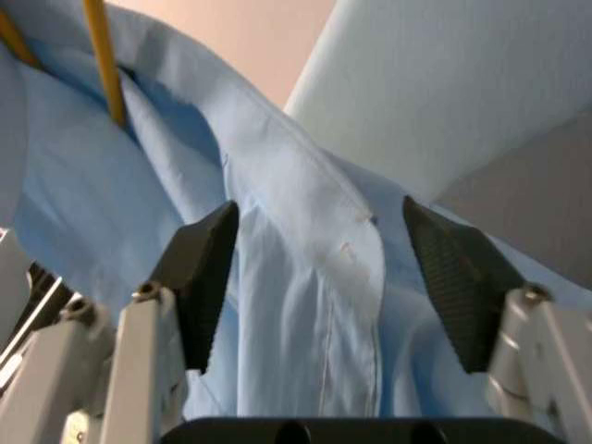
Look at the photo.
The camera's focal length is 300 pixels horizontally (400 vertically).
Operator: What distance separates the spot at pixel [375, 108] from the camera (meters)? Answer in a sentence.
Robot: Relative to the camera, the spot at pixel [375, 108] sits at a depth of 0.641 meters.
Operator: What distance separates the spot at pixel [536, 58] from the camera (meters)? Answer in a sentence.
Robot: Relative to the camera, the spot at pixel [536, 58] sits at a depth of 0.443 meters.
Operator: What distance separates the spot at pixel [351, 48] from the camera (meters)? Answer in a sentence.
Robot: Relative to the camera, the spot at pixel [351, 48] sits at a depth of 0.587 meters.
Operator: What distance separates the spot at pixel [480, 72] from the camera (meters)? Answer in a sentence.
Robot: Relative to the camera, the spot at pixel [480, 72] sits at a depth of 0.485 meters.
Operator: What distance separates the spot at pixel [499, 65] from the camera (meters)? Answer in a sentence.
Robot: Relative to the camera, the spot at pixel [499, 65] sits at a depth of 0.467 meters.
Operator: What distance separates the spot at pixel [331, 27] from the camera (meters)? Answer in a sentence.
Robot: Relative to the camera, the spot at pixel [331, 27] sits at a depth of 0.592 meters.
